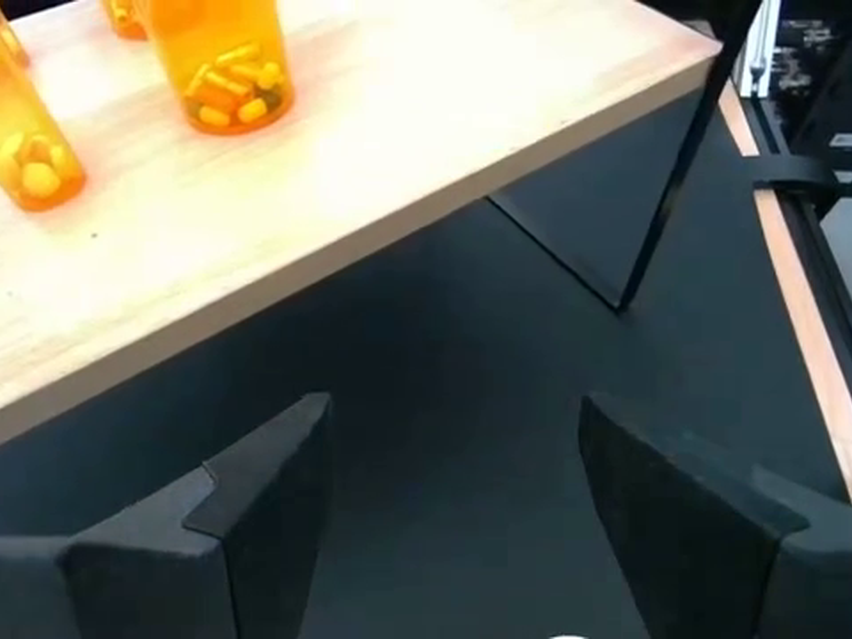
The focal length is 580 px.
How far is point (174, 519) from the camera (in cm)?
6.2
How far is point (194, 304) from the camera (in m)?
0.149
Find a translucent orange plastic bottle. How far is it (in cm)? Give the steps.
Location: (219, 36)
Endpoints: (166, 71), (283, 46)
Span in the image = √((283 - 166)² + (71 - 46)²) = 120 px
Physical span ≈ 3.7 cm
Depth = focal length × physical span / span in the image = 580 × 3.7 / 120 = 17.9 cm
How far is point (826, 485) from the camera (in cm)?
25.4
